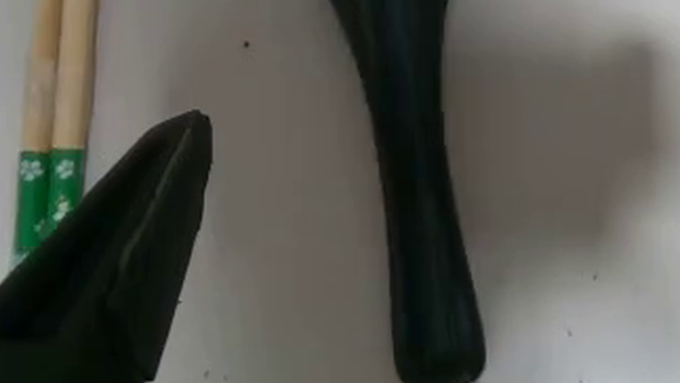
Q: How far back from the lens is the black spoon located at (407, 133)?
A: 15.3 centimetres, roughly.
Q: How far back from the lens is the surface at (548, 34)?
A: 16.6 centimetres, roughly.
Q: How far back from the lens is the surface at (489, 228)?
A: 16.9 centimetres, roughly.
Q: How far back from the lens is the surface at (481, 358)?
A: 16.2 centimetres, roughly.
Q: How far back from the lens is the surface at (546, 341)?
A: 16.9 centimetres, roughly.
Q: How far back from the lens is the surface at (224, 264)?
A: 17.6 centimetres, roughly.
